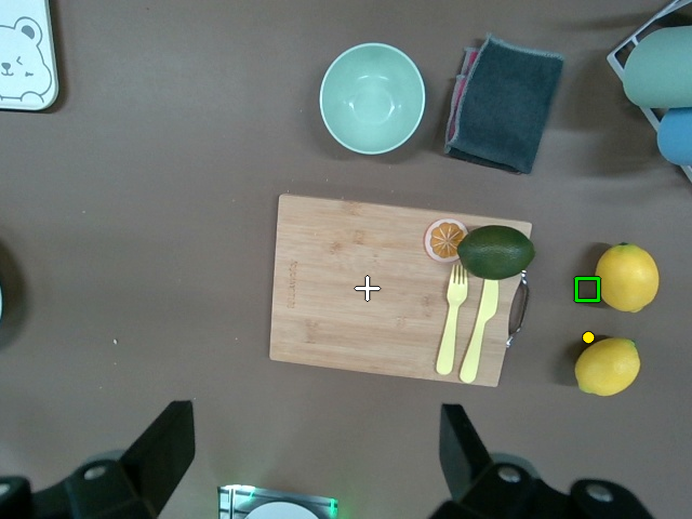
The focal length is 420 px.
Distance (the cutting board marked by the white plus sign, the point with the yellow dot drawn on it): 0.317 meters
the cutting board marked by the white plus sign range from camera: 0.567 meters
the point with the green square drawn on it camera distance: 0.562 meters
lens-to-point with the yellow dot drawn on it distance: 0.578 meters
